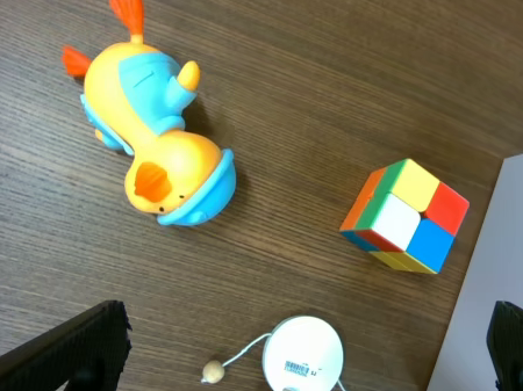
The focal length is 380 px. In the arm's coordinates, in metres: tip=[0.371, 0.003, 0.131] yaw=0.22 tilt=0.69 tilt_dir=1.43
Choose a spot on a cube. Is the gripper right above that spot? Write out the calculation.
Cube: at (403, 221)
Going straight down, the gripper lands at: (242, 281)
Offset right in the image ≈ 0.084 m
Offset up in the image ≈ 0.036 m
Image right, in the arm's axes = (cos(yaw), sin(yaw)) = (cos(0.22), sin(0.22)) = (0.976, 0.218)
Image up, in the arm's axes = (-sin(yaw), cos(yaw)) = (-0.218, 0.976)
Move = offset right × image right + offset up × image up = 0.084 × (0.976, 0.218) + 0.036 × (-0.218, 0.976) = (0.074, 0.053) m
New position = tip + move = (0.371, 0.003) + (0.074, 0.053) = (0.445, 0.056) m
Distance to move = √(0.074² + 0.053²) = 0.091 m
Lined up (within 0.02 m)? 0.091 ≥ 0.02, so no
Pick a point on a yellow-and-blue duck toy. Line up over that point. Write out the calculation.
Yellow-and-blue duck toy: at (140, 88)
Going straight down, the gripper lands at: (242, 281)
Offset right in the image ≈ -0.060 m
Offset up in the image ≈ 0.095 m
Image right, in the arm's axes = (cos(yaw), sin(yaw)) = (cos(0.22), sin(0.22)) = (0.976, 0.218)
Image up, in the arm's axes = (-sin(yaw), cos(yaw)) = (-0.218, 0.976)
Move = offset right × image right + offset up × image up = -0.060 × (0.976, 0.218) + 0.095 × (-0.218, 0.976) = (-0.079, 0.080) m
New position = tip + move = (0.371, 0.003) + (-0.079, 0.080) = (0.292, 0.083) m
Distance to move = √((-0.079)² + 0.080²) = 0.112 m
Lined up before moving (within 0.02 m)? 0.112 ≥ 0.02, so no
